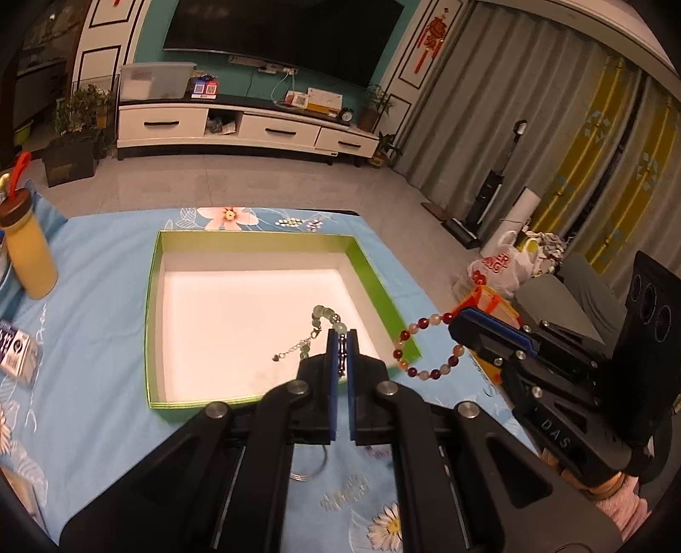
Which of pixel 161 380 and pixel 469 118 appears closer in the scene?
pixel 161 380

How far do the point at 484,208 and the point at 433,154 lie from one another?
0.835m

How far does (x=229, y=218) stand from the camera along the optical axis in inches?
16.97

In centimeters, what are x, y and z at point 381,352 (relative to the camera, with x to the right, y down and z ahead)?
(5.4, 11.1, 33.3)

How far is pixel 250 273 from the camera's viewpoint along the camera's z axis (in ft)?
1.172

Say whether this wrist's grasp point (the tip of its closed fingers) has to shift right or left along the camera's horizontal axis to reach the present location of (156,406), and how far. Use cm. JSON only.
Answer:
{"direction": "left", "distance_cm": 13.7}

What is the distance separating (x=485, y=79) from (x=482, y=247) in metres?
1.593

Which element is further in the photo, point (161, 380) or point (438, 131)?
point (438, 131)

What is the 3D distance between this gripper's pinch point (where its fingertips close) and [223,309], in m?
0.224

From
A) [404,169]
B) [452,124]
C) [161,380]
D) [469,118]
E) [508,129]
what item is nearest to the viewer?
[161,380]

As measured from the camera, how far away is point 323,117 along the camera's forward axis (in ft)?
5.742

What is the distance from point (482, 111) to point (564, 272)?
1.560m

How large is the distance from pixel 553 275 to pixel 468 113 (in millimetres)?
1669

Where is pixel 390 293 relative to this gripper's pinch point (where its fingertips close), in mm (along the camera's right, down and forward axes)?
(88, 7, 320)

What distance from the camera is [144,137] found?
111.9 centimetres

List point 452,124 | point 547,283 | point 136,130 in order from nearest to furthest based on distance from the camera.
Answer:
point 547,283
point 136,130
point 452,124

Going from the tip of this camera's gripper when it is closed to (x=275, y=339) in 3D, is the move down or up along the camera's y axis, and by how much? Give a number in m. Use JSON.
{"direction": "down", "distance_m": 0.050}

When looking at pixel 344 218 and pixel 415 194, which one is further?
pixel 415 194

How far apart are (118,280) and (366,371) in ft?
1.142

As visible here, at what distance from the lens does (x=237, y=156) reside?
1.633 metres

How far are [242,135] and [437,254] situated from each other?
1535mm

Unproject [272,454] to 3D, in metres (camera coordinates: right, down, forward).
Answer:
(-0.017, 0.045, 0.050)

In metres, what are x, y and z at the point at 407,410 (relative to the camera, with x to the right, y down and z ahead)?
(0.020, 0.041, 0.067)

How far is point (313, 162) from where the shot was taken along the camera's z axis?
2.026 m

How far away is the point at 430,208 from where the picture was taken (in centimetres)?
218.3

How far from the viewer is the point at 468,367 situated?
0.381m

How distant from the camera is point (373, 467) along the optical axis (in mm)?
224
